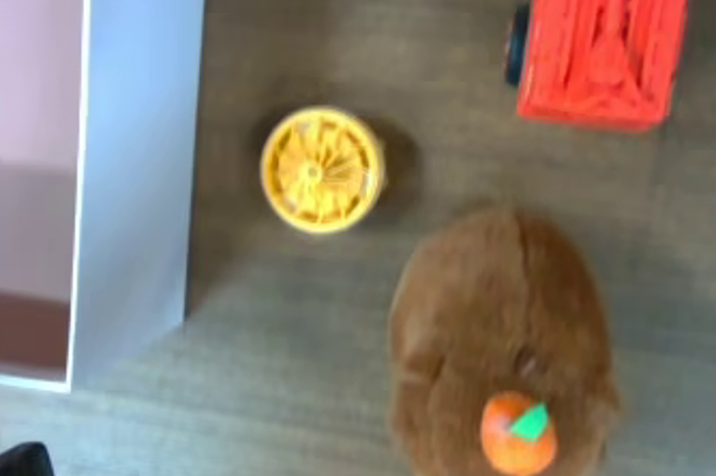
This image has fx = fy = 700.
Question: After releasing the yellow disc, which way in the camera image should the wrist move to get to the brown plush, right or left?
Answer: right

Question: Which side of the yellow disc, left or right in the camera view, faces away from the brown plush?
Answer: left

